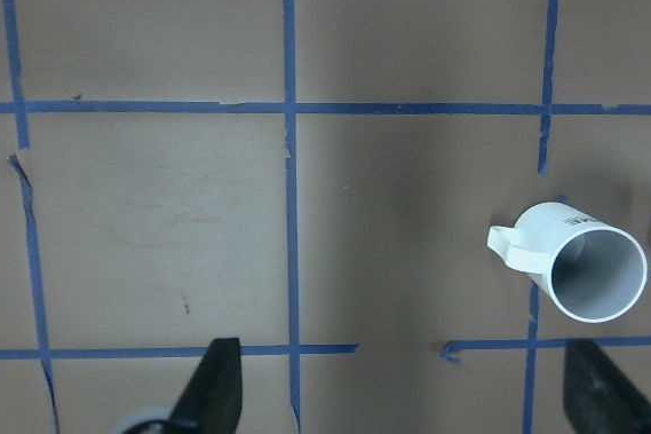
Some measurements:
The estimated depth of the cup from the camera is 0.511 meters.
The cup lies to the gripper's right.
